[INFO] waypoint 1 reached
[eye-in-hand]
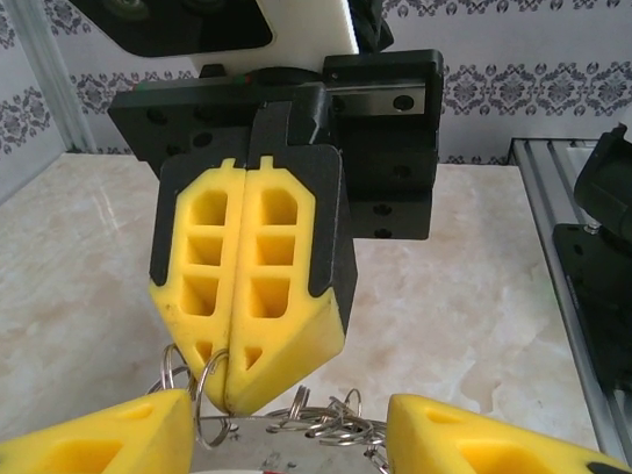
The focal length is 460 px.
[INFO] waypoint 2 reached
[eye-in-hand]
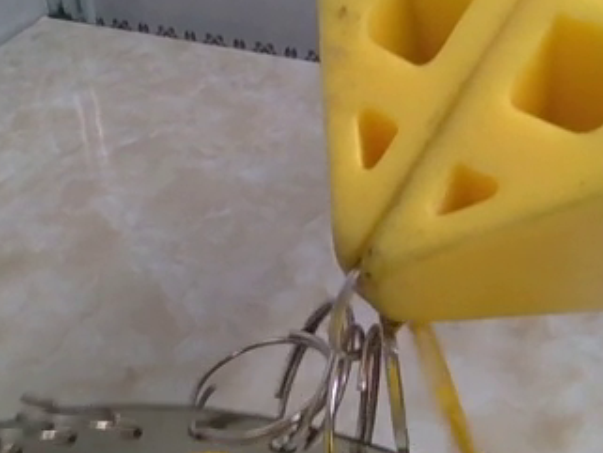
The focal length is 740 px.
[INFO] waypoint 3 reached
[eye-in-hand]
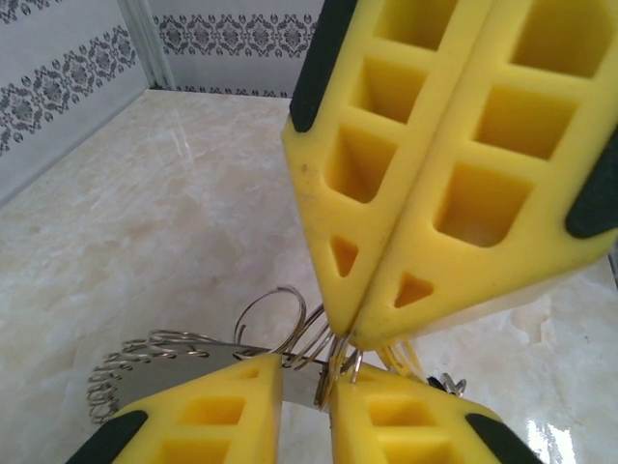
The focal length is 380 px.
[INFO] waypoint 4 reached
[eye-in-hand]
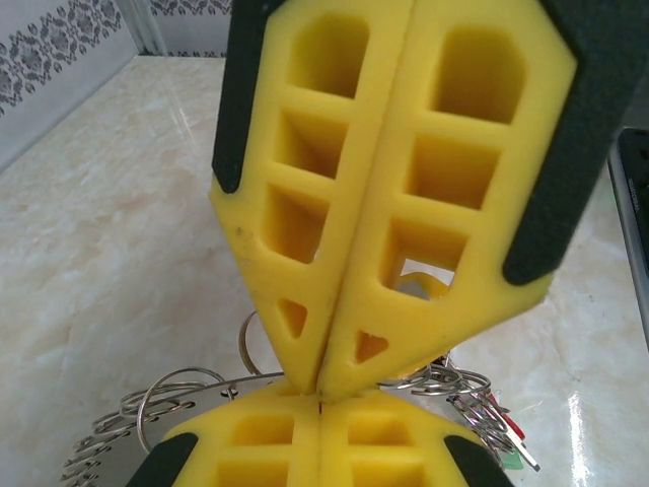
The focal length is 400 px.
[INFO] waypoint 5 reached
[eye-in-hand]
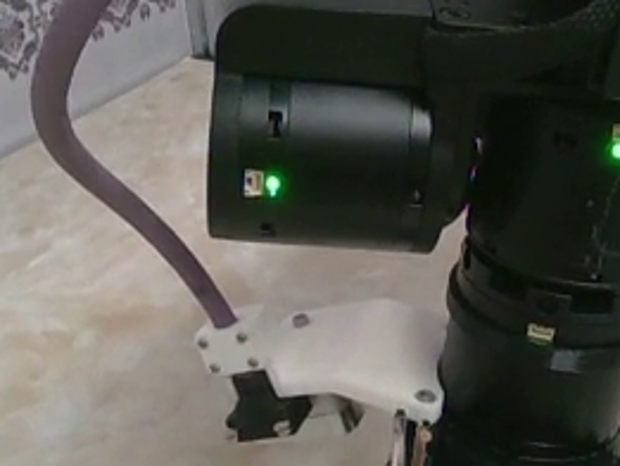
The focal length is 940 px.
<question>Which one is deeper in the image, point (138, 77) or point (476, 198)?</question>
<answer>Point (138, 77)</answer>
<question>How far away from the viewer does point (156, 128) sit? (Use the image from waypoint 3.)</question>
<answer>Roughly 61.3 centimetres</answer>
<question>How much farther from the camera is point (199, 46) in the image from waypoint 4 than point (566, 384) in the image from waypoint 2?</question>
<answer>36.1 centimetres</answer>
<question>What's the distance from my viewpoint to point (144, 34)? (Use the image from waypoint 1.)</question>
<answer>Roughly 11.2 centimetres</answer>
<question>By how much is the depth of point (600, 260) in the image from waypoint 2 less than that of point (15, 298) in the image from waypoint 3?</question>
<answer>31.0 centimetres</answer>
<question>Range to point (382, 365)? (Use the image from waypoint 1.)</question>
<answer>Roughly 37.9 centimetres</answer>
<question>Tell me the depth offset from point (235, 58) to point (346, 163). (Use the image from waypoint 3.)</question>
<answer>Roughly -64.2 centimetres</answer>
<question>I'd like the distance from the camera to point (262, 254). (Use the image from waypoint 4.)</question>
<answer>Roughly 6.2 centimetres</answer>
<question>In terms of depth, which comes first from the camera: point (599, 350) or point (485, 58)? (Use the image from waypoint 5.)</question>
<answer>Point (485, 58)</answer>
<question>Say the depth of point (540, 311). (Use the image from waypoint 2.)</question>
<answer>Roughly 8.8 centimetres</answer>
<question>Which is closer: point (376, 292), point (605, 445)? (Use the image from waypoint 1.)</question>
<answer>Point (605, 445)</answer>
